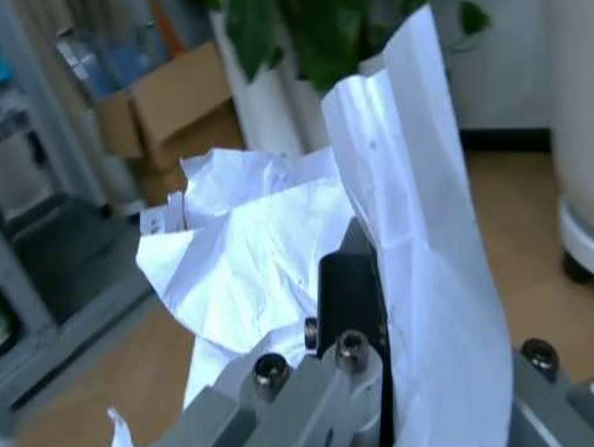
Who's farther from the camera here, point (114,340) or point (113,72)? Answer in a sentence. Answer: Point (113,72) is more distant.
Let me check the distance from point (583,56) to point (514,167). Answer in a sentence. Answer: I'd say 66 cm.
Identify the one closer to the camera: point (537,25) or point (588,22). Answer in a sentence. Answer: Point (588,22) is the nearer one.
